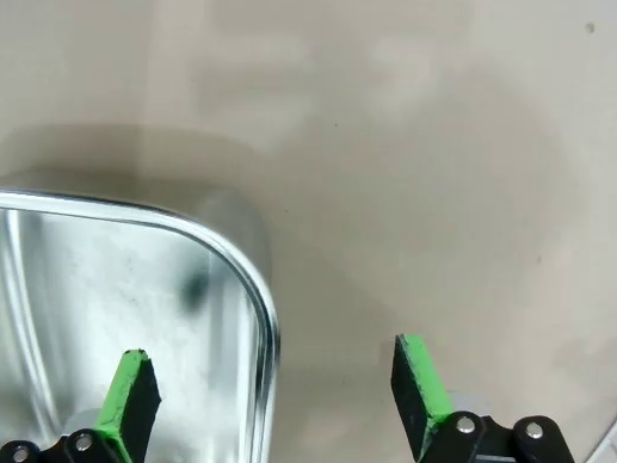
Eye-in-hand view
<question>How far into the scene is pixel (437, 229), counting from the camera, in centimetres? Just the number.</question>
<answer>13.9</answer>
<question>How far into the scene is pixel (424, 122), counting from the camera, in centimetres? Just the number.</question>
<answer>13.0</answer>
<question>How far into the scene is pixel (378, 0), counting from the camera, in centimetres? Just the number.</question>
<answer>12.0</answer>
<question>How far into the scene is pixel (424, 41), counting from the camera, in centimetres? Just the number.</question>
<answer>12.3</answer>
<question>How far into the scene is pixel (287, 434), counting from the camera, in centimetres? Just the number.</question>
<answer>16.5</answer>
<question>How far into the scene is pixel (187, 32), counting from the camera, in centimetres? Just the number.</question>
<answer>12.4</answer>
